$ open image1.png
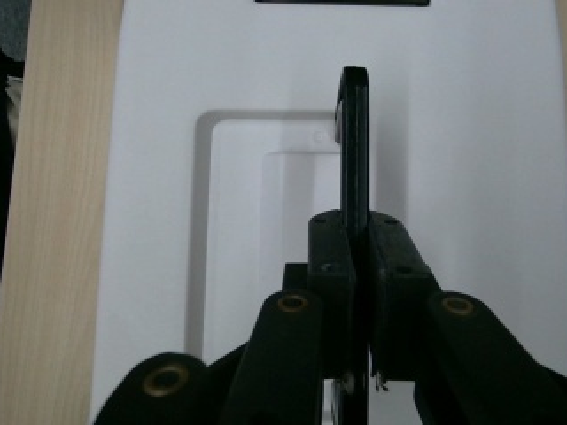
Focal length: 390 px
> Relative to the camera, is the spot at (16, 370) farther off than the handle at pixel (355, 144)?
Yes
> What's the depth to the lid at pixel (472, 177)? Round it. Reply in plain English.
Maybe 5 inches.
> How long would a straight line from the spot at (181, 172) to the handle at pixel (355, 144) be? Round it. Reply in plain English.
My estimate is 3 inches.
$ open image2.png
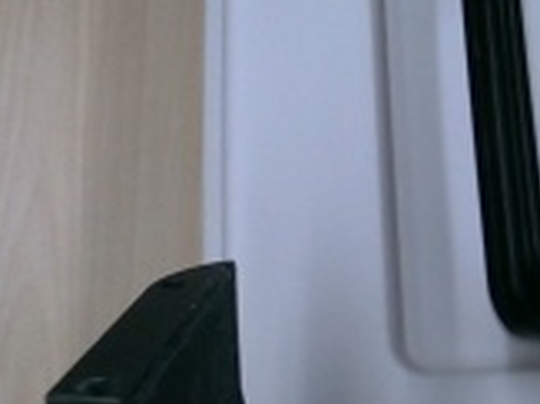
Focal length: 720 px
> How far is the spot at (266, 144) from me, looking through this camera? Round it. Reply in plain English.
It's 6 inches away.
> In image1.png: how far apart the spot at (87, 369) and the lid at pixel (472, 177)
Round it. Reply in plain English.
Straight line: 11 inches.
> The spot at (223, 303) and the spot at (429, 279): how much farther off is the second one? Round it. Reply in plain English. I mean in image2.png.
About 2 inches.
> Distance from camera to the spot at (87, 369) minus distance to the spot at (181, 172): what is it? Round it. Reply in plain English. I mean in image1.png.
About 6 inches.
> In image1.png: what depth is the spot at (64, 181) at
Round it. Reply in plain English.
Somewhere near 12 inches.
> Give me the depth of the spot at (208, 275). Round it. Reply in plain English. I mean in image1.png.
Estimated at 6 inches.
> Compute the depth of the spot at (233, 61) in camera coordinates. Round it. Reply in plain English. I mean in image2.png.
The camera is 6 inches from the spot at (233, 61).
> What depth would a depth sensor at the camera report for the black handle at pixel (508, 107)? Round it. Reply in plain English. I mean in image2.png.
About 6 inches from the camera.
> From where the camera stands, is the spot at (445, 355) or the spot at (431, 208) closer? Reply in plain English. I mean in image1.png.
It looks like the spot at (445, 355) is nearer.
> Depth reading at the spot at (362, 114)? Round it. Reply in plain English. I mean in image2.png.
Estimated at 6 inches.
